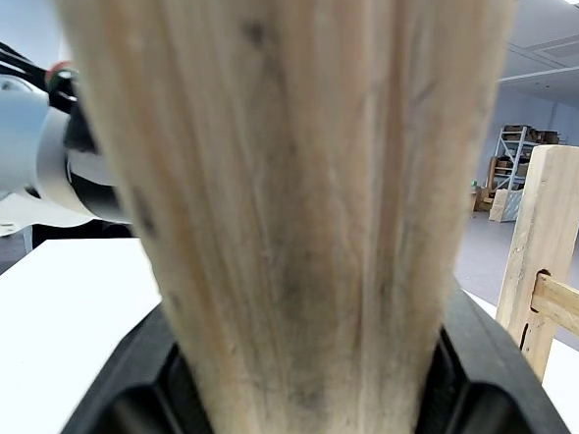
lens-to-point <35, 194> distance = 18.7cm
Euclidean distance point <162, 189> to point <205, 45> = 2.7cm
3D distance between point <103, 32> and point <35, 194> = 17.5cm
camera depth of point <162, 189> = 5.4cm
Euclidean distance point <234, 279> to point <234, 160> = 2.3cm
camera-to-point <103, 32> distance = 5.8cm
